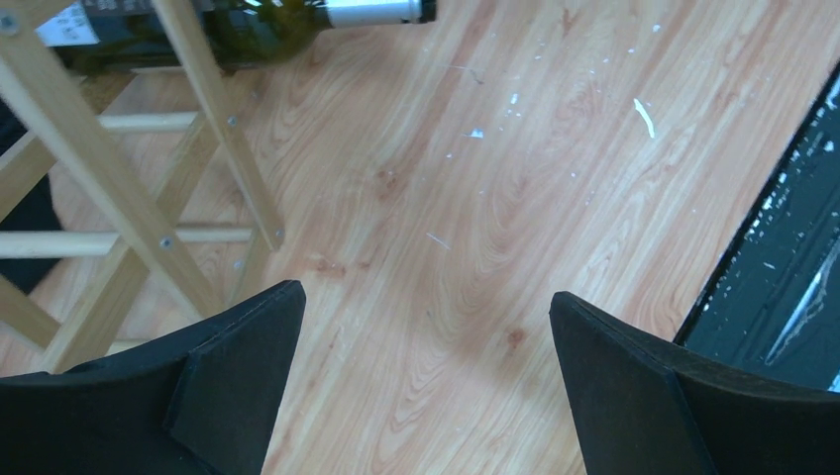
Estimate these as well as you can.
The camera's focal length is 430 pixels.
**Suppose two grippers wait at opposite side edges of the image. Which one, left or right, has the longer reach to the wine bottle at x=103, y=35?**
right

**To find the wine bottle at x=103, y=35 in a copy of this photo flipped top-to-bottom, should you look on the left or right?**
left

